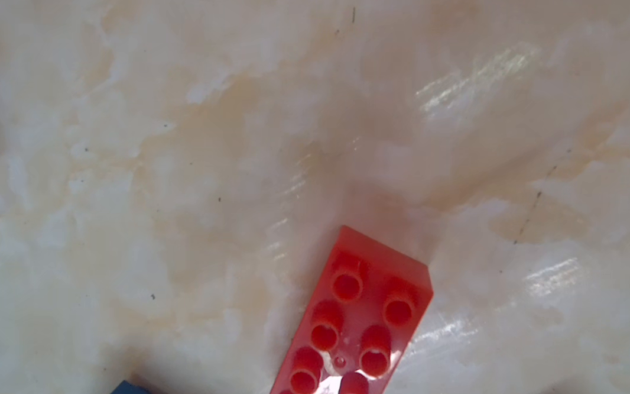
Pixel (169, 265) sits 14.5 cm from the camera.
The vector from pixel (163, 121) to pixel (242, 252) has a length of 4.8 cm.
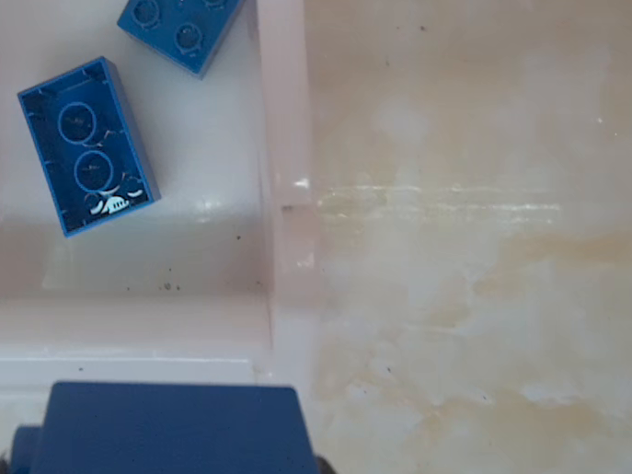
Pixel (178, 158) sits 21.4 cm from the camera.
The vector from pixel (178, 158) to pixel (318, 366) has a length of 8.2 cm.
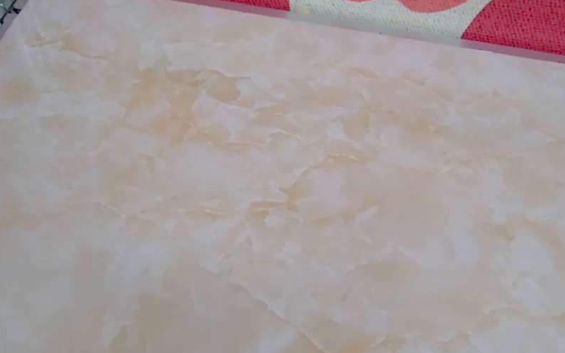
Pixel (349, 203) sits 29.8 cm from the camera.
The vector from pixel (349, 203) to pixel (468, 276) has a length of 8.0 cm.
